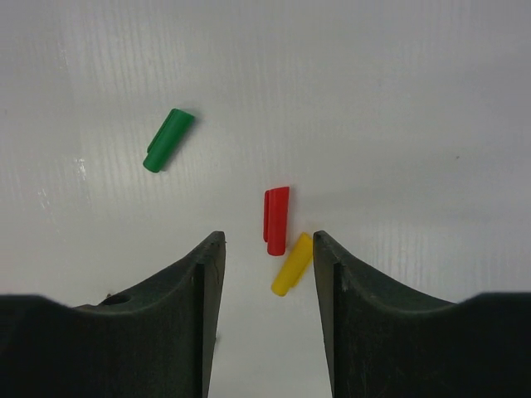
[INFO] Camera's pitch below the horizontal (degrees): 78
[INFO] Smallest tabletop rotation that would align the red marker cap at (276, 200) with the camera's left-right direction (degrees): 87
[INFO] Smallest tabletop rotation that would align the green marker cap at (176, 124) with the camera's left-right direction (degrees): 53
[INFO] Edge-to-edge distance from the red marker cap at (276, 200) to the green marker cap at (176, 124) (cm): 6
